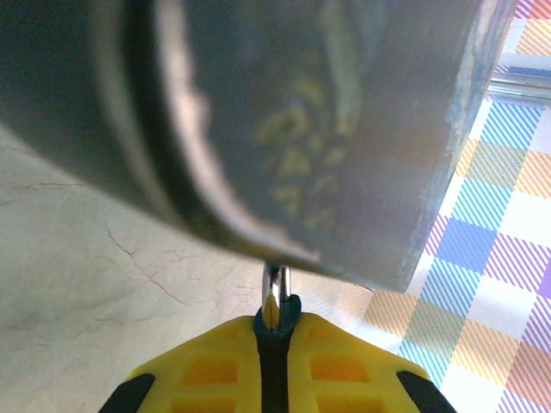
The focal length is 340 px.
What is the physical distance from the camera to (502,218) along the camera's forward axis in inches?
25.62

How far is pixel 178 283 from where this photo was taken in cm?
13.3

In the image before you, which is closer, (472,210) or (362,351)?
(362,351)

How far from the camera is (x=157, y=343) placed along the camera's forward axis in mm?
134

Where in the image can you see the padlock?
[277,311]

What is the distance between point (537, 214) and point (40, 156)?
78.4 centimetres

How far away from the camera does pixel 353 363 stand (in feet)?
0.226

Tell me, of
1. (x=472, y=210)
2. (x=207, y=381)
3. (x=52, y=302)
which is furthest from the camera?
(x=472, y=210)

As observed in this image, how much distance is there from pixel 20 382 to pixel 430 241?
2.362ft

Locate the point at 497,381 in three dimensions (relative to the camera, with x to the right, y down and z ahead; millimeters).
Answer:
(401, 308, 592)

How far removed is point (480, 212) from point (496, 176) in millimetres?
81

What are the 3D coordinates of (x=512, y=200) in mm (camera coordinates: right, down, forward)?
(472, -15, 652)

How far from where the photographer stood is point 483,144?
0.696m

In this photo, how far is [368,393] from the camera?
0.057 metres

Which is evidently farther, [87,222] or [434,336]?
[434,336]

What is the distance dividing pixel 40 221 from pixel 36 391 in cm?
5.2

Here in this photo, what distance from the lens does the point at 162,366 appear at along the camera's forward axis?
66 mm

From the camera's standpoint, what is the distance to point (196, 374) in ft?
0.223
